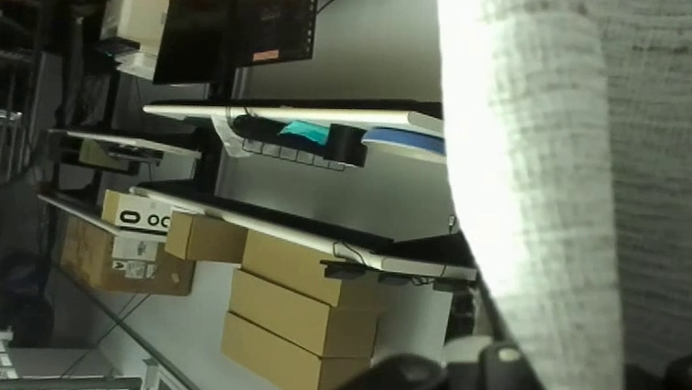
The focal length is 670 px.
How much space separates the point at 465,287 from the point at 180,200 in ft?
3.466

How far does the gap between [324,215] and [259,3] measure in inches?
27.68

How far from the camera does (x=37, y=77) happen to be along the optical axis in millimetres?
3617

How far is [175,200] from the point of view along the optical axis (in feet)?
7.348

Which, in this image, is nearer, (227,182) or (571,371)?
(571,371)

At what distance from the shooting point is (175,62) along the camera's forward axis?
264.5cm

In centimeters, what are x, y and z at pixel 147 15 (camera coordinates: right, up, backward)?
(-81.9, 74.3, -289.6)

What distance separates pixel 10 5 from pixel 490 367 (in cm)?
369.2

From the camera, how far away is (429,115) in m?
1.421

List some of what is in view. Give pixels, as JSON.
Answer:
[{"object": "curtain", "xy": [536, 135]}]

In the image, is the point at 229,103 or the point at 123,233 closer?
the point at 229,103

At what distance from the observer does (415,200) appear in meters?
1.911

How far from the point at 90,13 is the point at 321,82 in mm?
1533

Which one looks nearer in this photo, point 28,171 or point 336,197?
point 336,197

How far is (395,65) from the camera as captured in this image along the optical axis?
6.737ft

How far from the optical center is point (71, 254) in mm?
3255

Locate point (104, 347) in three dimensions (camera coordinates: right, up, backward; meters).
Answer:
(-1.276, -0.811, -3.596)

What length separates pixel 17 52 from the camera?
3.496m
